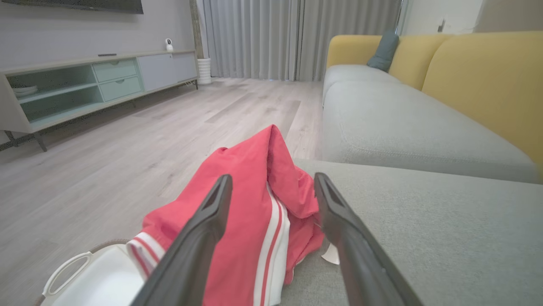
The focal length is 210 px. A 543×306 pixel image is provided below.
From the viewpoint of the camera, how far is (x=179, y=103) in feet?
7.397

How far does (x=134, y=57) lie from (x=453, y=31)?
107.53 inches

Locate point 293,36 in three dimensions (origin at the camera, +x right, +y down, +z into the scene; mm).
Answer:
(348, -2022, 3289)

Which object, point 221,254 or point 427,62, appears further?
point 427,62

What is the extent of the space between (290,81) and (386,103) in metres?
2.912

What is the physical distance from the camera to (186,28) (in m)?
3.015

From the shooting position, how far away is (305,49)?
133.23 inches

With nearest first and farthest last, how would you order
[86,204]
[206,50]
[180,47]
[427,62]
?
[86,204] < [427,62] < [180,47] < [206,50]

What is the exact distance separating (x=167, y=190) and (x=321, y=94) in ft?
7.407

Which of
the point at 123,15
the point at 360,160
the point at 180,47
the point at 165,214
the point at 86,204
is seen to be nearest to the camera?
the point at 165,214

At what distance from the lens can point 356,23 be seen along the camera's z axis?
3.070m

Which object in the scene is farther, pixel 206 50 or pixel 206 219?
pixel 206 50

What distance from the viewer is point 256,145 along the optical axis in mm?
228

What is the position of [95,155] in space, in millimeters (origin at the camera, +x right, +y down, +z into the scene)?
(-1104, -44, 1261)

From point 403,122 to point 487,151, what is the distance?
0.233m

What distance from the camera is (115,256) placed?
0.523 m

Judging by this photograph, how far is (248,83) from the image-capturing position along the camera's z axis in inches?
131.35

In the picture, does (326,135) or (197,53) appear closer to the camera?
(326,135)

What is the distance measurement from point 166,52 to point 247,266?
2.652m

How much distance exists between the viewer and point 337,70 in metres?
2.019

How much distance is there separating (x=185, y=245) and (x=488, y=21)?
2032mm

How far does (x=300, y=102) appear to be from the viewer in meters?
2.357

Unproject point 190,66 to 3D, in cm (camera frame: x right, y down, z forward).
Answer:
(-106.1, -125.2, 268.9)
